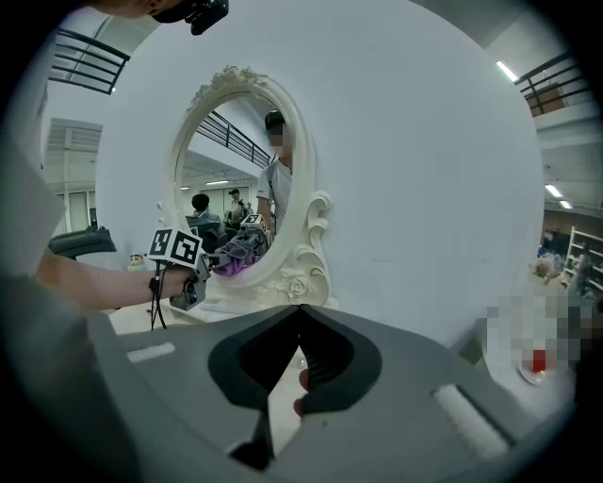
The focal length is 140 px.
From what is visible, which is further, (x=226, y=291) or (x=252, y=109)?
(x=252, y=109)

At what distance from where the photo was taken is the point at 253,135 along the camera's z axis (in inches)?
172.30

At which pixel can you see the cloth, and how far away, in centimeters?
[240, 253], 38.3 centimeters

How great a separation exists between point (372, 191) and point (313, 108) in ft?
0.806

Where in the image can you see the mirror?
(301, 245)

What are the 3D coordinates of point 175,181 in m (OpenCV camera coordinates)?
(-0.463, -0.207, 0.397)

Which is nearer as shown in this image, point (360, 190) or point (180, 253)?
point (180, 253)

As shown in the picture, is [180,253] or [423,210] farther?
[423,210]

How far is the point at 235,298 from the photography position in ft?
1.339

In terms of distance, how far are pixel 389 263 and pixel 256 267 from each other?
362 mm

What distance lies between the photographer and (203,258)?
0.880 feet

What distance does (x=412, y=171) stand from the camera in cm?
27.6

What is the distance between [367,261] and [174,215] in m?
0.647

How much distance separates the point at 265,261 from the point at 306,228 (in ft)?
0.483

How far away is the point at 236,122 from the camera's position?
10.752 ft

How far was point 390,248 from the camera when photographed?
0.326 m

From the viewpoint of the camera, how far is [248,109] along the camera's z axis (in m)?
3.603

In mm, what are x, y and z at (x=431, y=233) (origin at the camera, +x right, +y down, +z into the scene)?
(341, -13, 301)

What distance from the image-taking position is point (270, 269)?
0.370 m
